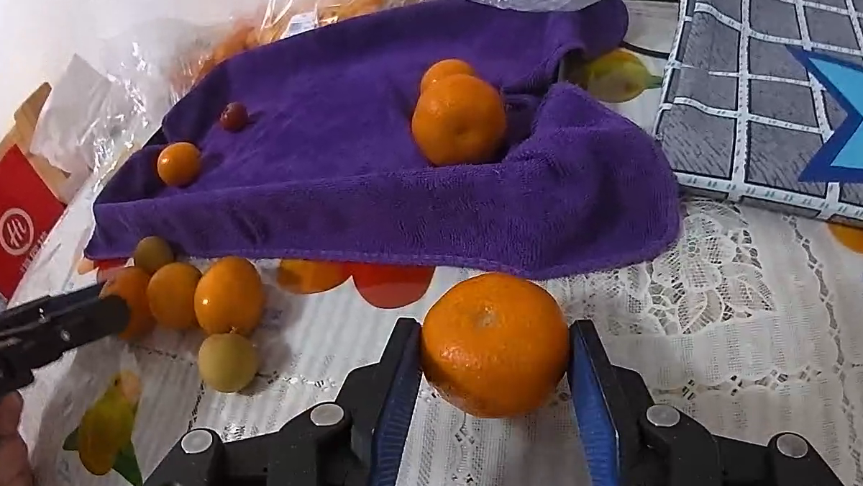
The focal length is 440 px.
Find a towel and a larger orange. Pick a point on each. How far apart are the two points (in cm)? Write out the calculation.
Towel: pixel (364, 187), depth ≈ 16.2 cm
Larger orange: pixel (495, 337), depth ≈ 10.5 cm
Gap across the image ≈ 6.4 cm
Depth gap = 16.2 - 10.5 = 5.7 cm
Total distance = √(gap across the image² + depth gap²) = √(6.4² + 5.7²) = 8.6 cm
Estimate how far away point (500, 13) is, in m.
0.28
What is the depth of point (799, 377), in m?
0.11
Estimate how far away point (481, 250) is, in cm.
16.4
